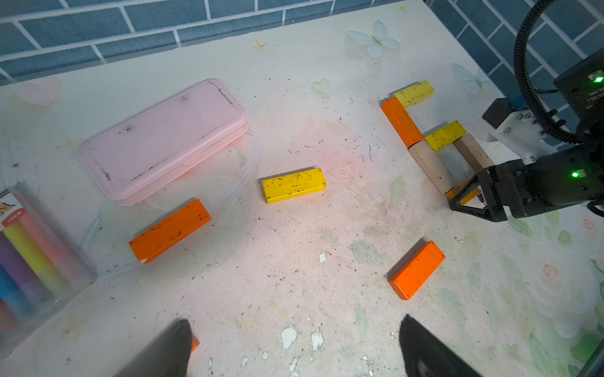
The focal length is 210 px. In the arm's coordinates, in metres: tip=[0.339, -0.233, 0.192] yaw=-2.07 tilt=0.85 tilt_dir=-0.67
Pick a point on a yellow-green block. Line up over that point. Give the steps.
Yellow-green block: at (294, 185)
Spot straight below the gripper: (269, 299)
Offset right in the picture ≈ 0.029 m
Offset up in the picture ≈ 0.138 m
Picture right, in the arm's axes = (cos(yaw), sin(yaw)) = (cos(-2.07), sin(-2.07)) = (-0.479, -0.878)
Picture up, in the arm's axes = (-sin(yaw), cos(yaw)) = (0.878, -0.479)
Move = offset right × picture right + offset up × picture up = 0.029 × (-0.479, -0.878) + 0.138 × (0.878, -0.479) = (0.107, -0.092) m
New position = tip + move = (0.339, -0.233) + (0.107, -0.092) = (0.446, -0.325) m
Length of the move = √(0.107² + (-0.092)²) = 0.141 m
Lined up already (within 0.02 m)? 0.141 ≥ 0.02, so no
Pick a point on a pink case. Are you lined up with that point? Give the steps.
Pink case: at (143, 152)
Spot straight below the gripper: (269, 299)
Offset right in the picture ≈ -0.162 m
Offset up in the picture ≈ 0.160 m
Picture right, in the arm's axes = (cos(yaw), sin(yaw)) = (cos(-2.07), sin(-2.07)) = (-0.479, -0.878)
Picture up, in the arm's axes = (-sin(yaw), cos(yaw)) = (0.878, -0.479)
Move = offset right × picture right + offset up × picture up = -0.162 × (-0.479, -0.878) + 0.160 × (0.878, -0.479) = (0.218, 0.066) m
New position = tip + move = (0.339, -0.233) + (0.218, 0.066) = (0.557, -0.167) m
Length of the move = √(0.218² + 0.066²) = 0.228 m
Lined up (within 0.02 m)? 0.228 ≥ 0.02, so no
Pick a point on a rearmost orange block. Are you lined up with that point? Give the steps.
Rearmost orange block: at (393, 109)
Spot straight below the gripper: (269, 299)
Offset right in the picture ≈ 0.202 m
Offset up in the picture ≈ 0.283 m
Picture right, in the arm's axes = (cos(yaw), sin(yaw)) = (cos(-2.07), sin(-2.07)) = (-0.479, -0.878)
Picture up, in the arm's axes = (-sin(yaw), cos(yaw)) = (0.878, -0.479)
Move = offset right × picture right + offset up × picture up = 0.202 × (-0.479, -0.878) + 0.283 × (0.878, -0.479) = (0.152, -0.313) m
New position = tip + move = (0.339, -0.233) + (0.152, -0.313) = (0.491, -0.546) m
Length of the move = √(0.152² + (-0.313)²) = 0.348 m
Lined up (within 0.02 m)? 0.348 ≥ 0.02, so no
